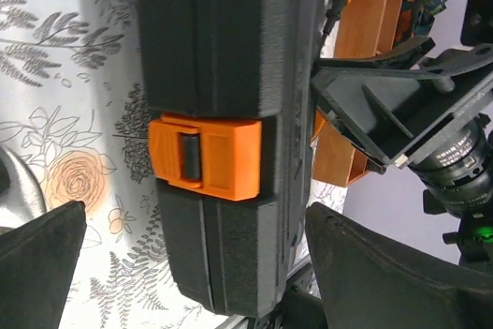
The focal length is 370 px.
A mislabeled point sits on the hammer near [11, 201] although it was supposed to mark the orange latch near [210, 157]. Is the mistake an offset to the left or right?
Answer:
left
If a caption for this image read 'the orange latch near [210, 157] is on the left, the hammer near [11, 201] is on the right', would the caption contain an error?
Answer:
yes
